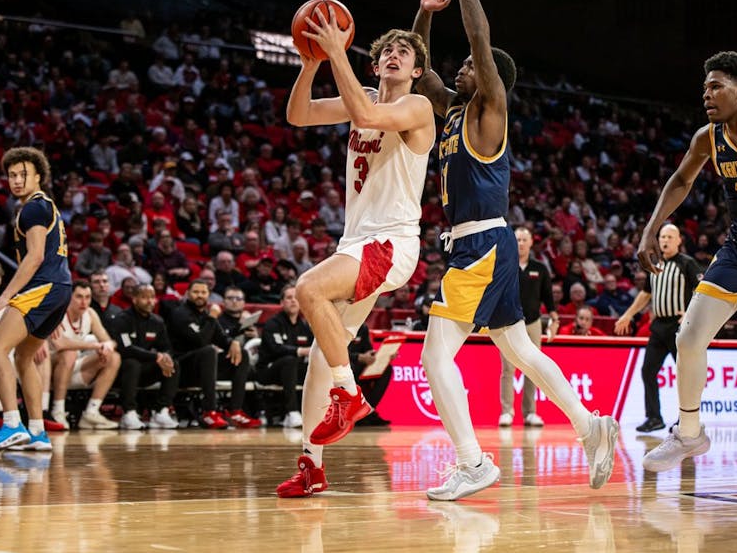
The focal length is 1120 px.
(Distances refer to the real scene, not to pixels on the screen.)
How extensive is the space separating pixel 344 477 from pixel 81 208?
9.60m

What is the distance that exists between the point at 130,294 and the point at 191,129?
6151mm

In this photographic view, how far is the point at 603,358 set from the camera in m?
13.8

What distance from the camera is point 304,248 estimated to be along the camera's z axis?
1493 centimetres

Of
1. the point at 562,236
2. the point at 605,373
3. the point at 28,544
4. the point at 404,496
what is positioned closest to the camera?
the point at 28,544

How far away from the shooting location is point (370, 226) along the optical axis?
17.4ft

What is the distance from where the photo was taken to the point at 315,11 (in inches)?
198

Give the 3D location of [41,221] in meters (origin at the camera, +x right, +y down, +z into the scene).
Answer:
(-2.32, -0.39, 8.07)

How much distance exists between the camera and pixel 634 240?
66.9 ft

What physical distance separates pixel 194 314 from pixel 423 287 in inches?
132

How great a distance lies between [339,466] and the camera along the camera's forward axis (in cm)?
700

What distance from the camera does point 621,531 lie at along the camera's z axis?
4037 mm

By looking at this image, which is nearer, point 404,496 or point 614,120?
point 404,496

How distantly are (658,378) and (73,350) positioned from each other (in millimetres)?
6800

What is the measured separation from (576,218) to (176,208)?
775 centimetres

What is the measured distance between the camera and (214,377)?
39.5 feet

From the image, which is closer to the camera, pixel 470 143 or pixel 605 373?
pixel 470 143

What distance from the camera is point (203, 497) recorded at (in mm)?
5115

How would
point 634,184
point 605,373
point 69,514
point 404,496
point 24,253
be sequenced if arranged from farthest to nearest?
1. point 634,184
2. point 605,373
3. point 24,253
4. point 404,496
5. point 69,514

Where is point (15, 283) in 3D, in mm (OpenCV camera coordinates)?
(-2431, 48, 7843)

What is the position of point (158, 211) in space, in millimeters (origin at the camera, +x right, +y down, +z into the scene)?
(-2834, -879, 15292)

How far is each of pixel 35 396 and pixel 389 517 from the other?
15.0 ft
